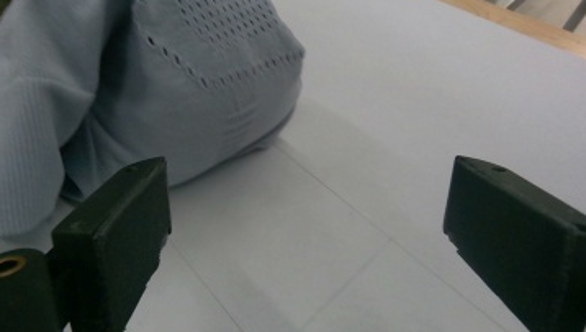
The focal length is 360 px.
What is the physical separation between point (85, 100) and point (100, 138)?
0.03 m

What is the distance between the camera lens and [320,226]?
207 mm

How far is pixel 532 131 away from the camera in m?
0.27

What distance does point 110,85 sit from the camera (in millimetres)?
148

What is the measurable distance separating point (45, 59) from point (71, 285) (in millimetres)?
98

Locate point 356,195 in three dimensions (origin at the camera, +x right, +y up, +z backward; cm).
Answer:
(3.9, -1.8, -22.4)

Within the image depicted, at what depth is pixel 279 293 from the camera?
0.593 ft

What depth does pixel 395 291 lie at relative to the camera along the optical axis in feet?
0.61

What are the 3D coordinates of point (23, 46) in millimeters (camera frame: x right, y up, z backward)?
(-96, 42, -119)

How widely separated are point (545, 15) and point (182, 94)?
2.30m

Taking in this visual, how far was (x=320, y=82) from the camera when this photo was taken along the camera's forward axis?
0.29 m

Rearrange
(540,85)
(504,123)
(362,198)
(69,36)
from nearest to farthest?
1. (69,36)
2. (362,198)
3. (504,123)
4. (540,85)

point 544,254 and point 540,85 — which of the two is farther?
point 540,85

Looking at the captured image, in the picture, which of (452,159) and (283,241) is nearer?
(283,241)

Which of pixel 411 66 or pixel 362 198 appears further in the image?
pixel 411 66

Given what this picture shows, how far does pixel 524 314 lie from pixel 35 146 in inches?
6.07

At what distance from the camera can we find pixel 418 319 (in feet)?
0.59

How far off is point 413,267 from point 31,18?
0.20m

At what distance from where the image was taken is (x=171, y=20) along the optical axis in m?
0.14

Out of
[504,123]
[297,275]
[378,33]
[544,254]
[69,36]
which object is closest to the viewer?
[544,254]

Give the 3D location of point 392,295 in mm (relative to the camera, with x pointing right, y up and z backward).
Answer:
(50, -66, -185)

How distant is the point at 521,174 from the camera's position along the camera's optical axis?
0.807 feet

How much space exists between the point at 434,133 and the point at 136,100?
0.681 feet
